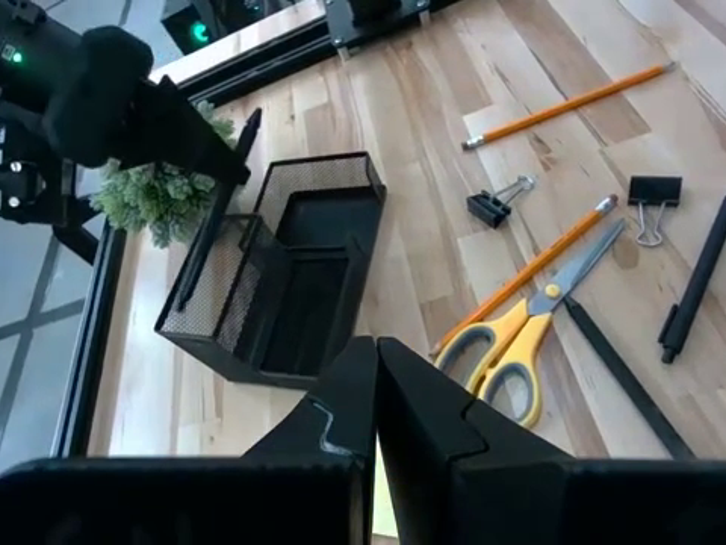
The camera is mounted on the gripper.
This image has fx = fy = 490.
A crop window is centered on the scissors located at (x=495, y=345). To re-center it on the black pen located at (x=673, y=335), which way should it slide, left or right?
right
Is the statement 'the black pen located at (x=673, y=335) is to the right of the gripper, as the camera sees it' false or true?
true
